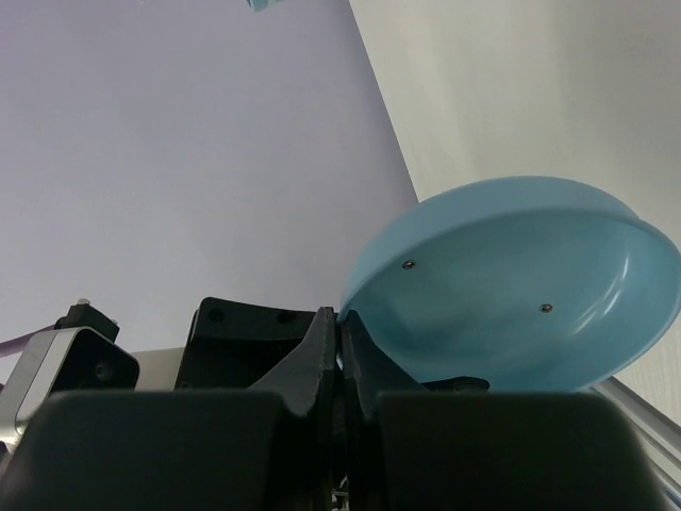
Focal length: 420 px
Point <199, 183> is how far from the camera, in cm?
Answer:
70.6
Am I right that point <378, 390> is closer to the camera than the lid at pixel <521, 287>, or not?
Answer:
yes
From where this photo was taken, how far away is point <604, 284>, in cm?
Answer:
14.6
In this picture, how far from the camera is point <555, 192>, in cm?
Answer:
11.8
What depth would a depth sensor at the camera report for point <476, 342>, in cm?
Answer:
16.9
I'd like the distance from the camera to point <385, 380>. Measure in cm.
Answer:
8.2
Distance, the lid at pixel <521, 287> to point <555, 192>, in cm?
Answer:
4.5
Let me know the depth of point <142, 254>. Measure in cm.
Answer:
73.1
